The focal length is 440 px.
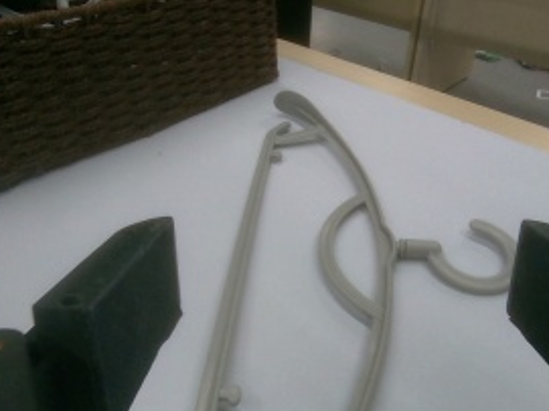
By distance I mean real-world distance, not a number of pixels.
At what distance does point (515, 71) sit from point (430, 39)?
791 millimetres

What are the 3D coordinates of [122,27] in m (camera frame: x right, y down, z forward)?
(-0.124, -0.147, 0.373)

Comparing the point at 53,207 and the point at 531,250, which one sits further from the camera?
the point at 53,207

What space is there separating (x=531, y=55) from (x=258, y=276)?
5.119ft

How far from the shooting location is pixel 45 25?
335 millimetres

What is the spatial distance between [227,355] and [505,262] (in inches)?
7.48

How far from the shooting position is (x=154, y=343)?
3.45 inches

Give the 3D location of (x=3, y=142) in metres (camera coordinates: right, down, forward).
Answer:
(-0.205, -0.048, 0.347)

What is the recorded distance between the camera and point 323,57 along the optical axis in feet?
2.056

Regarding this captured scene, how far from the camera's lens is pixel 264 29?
1.581 feet

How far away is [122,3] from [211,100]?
128mm

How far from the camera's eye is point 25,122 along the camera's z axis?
1.155 feet

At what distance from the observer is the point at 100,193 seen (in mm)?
359

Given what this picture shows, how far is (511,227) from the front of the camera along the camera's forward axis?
312 millimetres

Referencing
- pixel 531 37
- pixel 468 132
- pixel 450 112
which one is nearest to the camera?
pixel 468 132

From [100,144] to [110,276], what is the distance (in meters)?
0.355

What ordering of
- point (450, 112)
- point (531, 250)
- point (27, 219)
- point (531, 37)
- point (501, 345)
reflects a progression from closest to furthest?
point (531, 250) → point (501, 345) → point (27, 219) → point (450, 112) → point (531, 37)

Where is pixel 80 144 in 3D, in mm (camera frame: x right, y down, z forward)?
(-165, -52, 387)

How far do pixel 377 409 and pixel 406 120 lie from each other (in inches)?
12.16

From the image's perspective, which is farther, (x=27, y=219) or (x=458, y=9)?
(x=458, y=9)

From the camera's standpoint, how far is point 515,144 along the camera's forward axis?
40.1cm

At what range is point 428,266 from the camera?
11.17 inches

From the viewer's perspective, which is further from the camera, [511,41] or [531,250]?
[511,41]
